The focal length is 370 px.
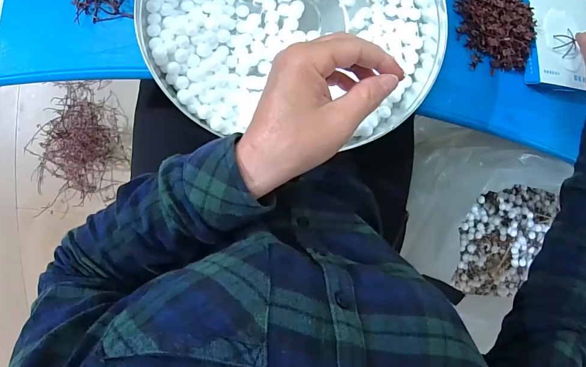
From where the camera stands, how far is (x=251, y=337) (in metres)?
0.166

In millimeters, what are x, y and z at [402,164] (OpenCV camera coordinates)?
(165, -32, 543)

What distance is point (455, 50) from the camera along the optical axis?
36.1 cm

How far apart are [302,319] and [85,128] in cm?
101.8

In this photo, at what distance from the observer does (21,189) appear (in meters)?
0.983

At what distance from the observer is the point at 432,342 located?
189 mm

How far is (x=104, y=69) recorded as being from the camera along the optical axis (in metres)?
0.337

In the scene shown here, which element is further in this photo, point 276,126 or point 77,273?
point 77,273

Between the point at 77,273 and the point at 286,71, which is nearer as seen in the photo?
the point at 286,71

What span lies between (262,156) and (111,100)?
3.090 ft

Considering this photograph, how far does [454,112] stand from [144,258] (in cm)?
34.5

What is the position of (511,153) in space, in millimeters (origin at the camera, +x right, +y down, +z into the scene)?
(291, -51, 430)

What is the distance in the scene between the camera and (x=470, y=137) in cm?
49.6

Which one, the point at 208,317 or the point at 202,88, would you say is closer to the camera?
the point at 208,317

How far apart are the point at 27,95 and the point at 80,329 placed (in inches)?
44.66

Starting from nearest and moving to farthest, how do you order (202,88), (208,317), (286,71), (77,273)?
(208,317)
(286,71)
(77,273)
(202,88)

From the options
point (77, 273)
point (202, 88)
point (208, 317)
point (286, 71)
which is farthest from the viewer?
point (202, 88)

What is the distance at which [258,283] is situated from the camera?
0.193 meters

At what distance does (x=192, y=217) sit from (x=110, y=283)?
0.089 meters

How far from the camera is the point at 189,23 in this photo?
31.6 cm

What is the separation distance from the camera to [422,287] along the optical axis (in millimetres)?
224

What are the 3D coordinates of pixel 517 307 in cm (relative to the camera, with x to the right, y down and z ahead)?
(25.1, 12.3, 33.3)

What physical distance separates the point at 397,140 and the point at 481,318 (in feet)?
1.118
